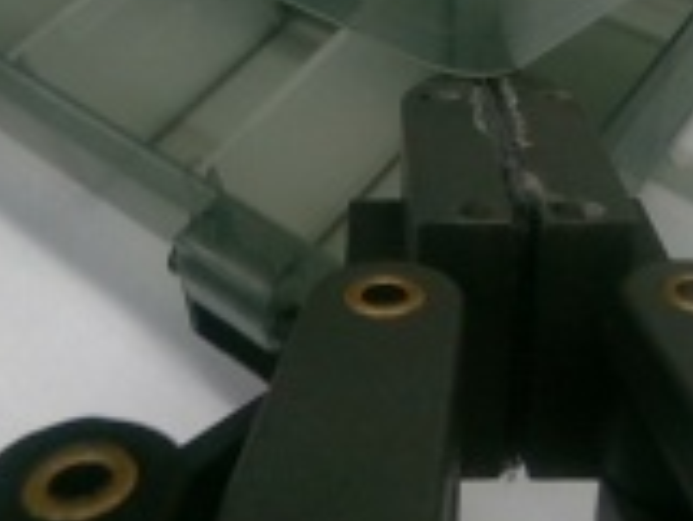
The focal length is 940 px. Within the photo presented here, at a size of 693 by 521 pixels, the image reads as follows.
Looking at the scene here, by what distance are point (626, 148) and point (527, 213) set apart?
6.2cm

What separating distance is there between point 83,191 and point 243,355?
0.198ft

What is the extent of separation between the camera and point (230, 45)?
21.4 centimetres

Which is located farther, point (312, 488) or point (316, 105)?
point (316, 105)

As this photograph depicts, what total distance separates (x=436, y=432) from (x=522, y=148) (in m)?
0.039

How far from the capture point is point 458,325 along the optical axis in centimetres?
7.3

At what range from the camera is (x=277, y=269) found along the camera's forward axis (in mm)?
142

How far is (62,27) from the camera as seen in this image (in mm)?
174

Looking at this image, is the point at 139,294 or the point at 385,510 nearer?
the point at 385,510

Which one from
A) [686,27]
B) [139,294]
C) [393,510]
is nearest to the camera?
[393,510]

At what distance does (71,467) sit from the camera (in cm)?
6.4

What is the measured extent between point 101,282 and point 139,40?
1.94 inches

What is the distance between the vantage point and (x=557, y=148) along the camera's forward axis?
0.091 m

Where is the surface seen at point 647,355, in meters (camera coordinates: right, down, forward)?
(0.023, 0.007, 0.071)

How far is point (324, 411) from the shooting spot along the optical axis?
64 mm

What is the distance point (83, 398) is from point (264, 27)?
95mm

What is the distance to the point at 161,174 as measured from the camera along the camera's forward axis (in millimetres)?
152

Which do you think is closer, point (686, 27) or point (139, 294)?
point (686, 27)

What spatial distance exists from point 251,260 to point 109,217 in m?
0.063

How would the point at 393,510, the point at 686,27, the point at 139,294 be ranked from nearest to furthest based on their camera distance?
the point at 393,510
the point at 686,27
the point at 139,294

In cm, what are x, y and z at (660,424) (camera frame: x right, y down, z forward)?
(2.4, 1.2, 7.0)

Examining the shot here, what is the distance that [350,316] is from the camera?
2.93 inches

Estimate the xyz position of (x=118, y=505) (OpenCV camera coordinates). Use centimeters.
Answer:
(-1.4, 1.5, 6.1)
